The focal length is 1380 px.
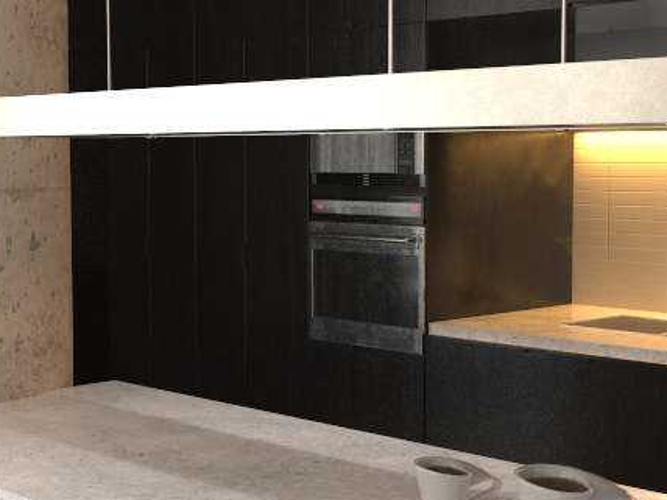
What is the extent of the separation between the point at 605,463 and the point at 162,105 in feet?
9.49

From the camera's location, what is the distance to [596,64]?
205 centimetres

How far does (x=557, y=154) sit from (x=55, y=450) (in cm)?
355

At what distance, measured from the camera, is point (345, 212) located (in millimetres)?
5978

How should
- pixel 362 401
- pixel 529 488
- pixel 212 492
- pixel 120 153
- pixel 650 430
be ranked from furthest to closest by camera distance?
pixel 120 153, pixel 362 401, pixel 650 430, pixel 212 492, pixel 529 488

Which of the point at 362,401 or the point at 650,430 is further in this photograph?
the point at 362,401

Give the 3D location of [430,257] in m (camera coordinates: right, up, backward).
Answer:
(0.39, -0.03, -5.70)

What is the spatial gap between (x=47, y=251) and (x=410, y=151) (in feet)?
6.81

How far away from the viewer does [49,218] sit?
4.02m

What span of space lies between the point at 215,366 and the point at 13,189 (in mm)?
2888

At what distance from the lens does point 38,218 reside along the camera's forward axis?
3.97 m

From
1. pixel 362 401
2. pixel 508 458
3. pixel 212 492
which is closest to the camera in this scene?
pixel 212 492

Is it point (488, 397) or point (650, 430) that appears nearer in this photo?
point (650, 430)

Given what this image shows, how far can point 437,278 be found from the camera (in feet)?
18.8

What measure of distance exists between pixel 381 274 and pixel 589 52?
4.67 feet

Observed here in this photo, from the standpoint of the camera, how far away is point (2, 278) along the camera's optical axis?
3.85 meters

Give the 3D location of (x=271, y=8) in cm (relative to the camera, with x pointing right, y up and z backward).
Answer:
(-28, 109, -623)

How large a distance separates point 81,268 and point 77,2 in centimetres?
137

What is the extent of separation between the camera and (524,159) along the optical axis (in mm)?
6100

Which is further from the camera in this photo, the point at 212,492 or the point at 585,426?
the point at 585,426

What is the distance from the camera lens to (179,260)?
22.3ft

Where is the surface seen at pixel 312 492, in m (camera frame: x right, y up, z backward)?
(-0.04, -0.51, -2.88)

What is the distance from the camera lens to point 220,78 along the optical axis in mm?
6506
